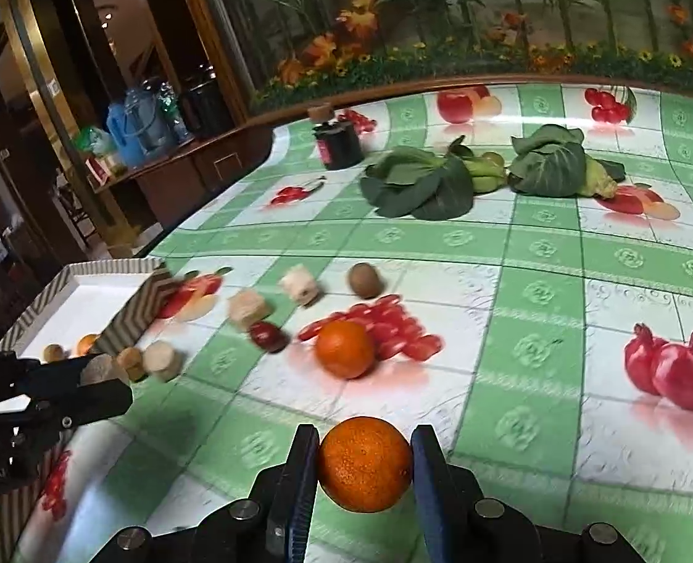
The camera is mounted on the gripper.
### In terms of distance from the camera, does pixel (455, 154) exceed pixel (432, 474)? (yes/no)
Yes.

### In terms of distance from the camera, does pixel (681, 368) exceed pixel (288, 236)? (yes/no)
No.

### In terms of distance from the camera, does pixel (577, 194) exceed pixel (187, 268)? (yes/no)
No.

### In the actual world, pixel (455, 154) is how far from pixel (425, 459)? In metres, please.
0.303

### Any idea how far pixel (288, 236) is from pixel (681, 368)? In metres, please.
0.346

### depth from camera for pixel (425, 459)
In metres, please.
0.092

